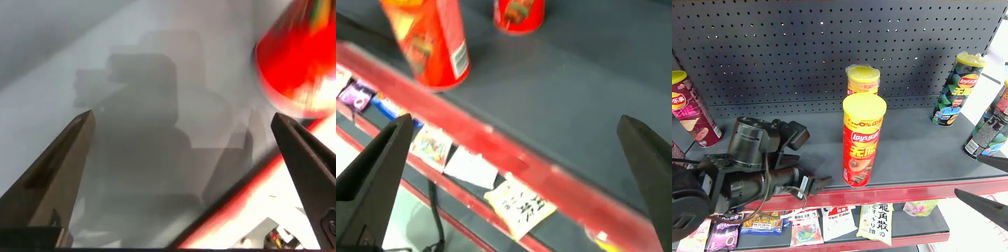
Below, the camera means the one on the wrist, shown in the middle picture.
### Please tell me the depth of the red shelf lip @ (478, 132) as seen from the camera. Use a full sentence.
The estimated depth of the red shelf lip @ (478, 132) from the camera is 28.0 cm.

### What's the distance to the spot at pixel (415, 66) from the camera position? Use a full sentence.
The scene depth at the spot at pixel (415, 66) is 26.8 cm.

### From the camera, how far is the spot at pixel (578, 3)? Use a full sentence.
From where the picture was taken, the spot at pixel (578, 3) is about 38.0 cm away.

